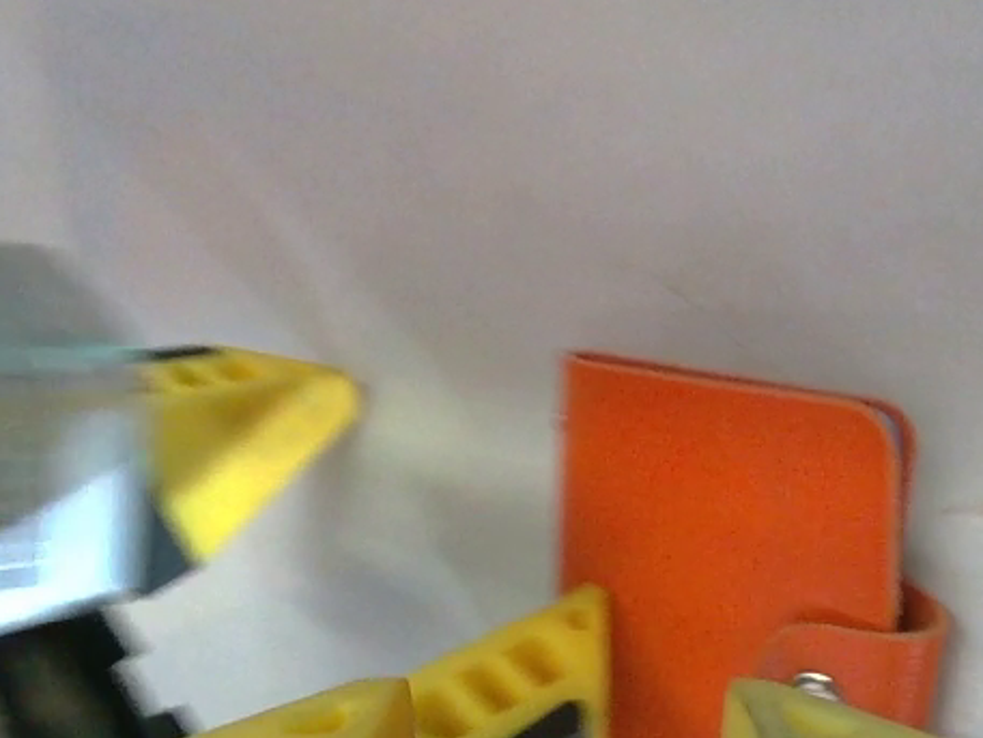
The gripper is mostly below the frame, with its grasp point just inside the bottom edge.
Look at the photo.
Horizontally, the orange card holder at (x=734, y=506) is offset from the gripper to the right.
